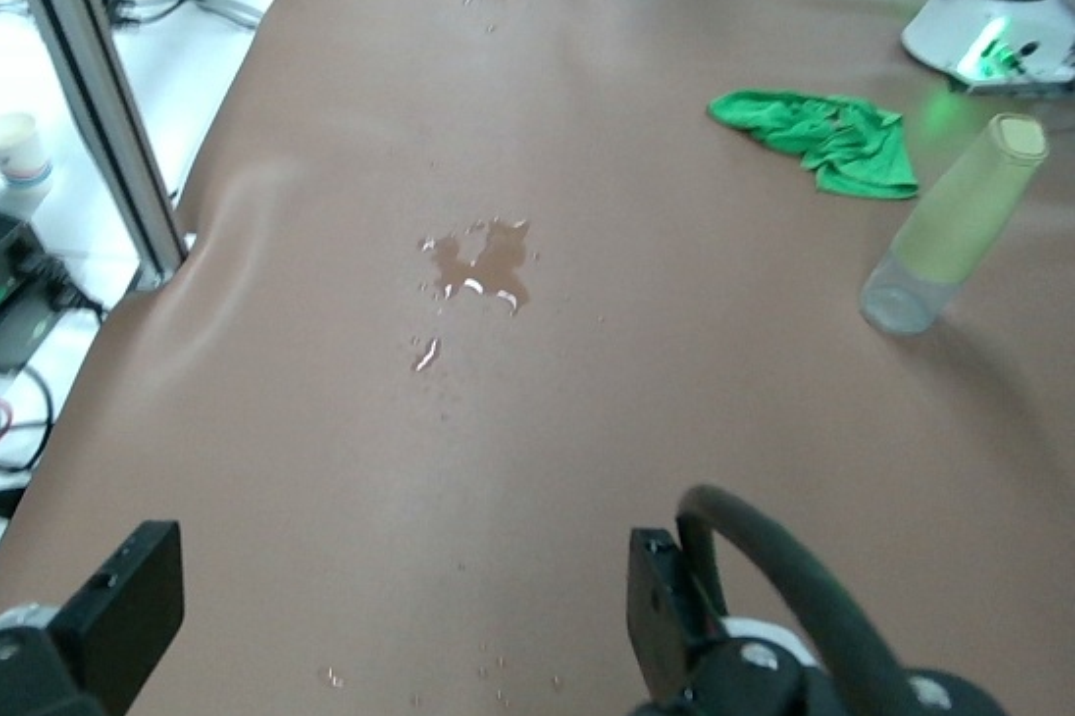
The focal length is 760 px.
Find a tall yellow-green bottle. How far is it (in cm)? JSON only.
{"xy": [948, 220], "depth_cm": 66.9}
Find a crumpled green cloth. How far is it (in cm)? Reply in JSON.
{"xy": [819, 132], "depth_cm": 93.4}
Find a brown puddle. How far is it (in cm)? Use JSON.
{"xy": [503, 259], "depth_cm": 83.4}
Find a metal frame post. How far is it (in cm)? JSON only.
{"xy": [67, 34], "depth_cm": 57.8}
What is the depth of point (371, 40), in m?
1.103
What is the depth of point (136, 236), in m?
0.753
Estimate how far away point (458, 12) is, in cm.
115.8
